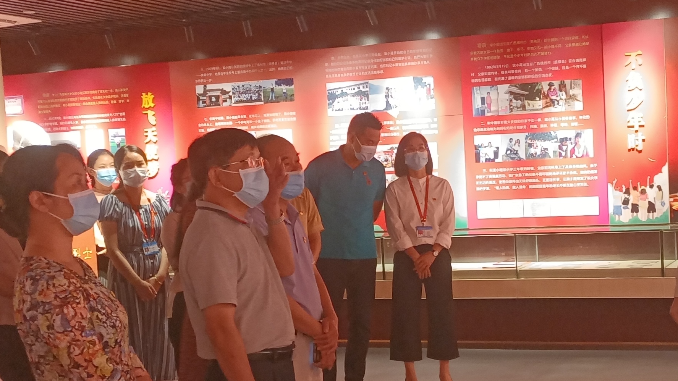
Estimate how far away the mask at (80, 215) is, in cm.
293.0
